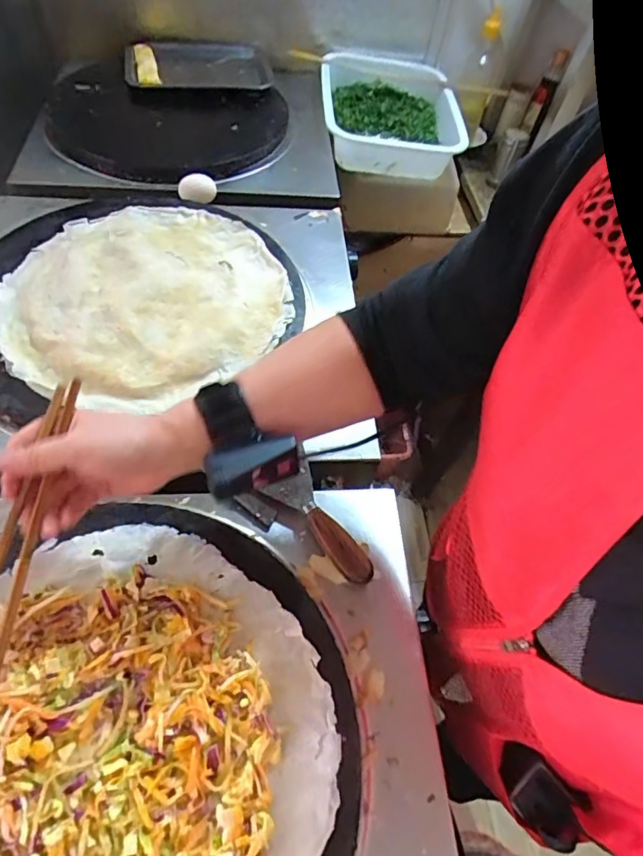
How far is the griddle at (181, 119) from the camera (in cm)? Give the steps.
Edge pixels: (45, 106), (279, 148)
Physical size ≈ 40.3 cm
Size in the image = sqrt((279 - 45)^2 + (148 - 106)^2) = 238 px
Focal length ≈ 510 px
Distance = focal length * physical size / size in the image = 510 * 40.3 / 238 = 86.4 cm
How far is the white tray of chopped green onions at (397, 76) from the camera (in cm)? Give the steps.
Edge pixels: (324, 116), (463, 117)
Physical size ≈ 26.4 cm
Size in the image = sqrt((463 - 324)^2 + (117 - 116)^2) = 139 px
Distance = focal length * physical size / size in the image = 510 * 26.4 / 139 = 96.9 cm
